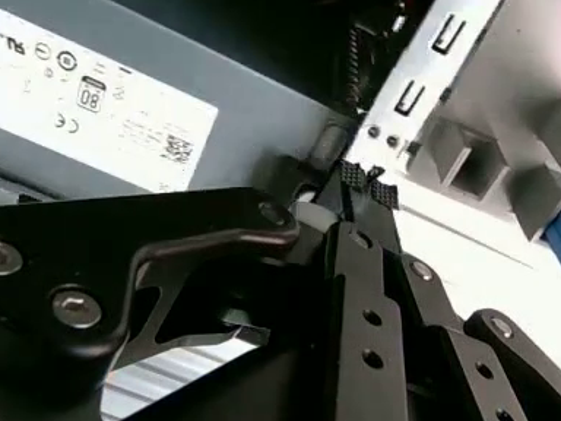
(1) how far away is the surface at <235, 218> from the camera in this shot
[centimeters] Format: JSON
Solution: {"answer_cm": 10.6}
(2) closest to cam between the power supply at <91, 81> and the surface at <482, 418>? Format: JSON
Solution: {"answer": "surface at <482, 418>"}
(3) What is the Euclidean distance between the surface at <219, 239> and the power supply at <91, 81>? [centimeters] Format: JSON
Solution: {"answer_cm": 12.7}
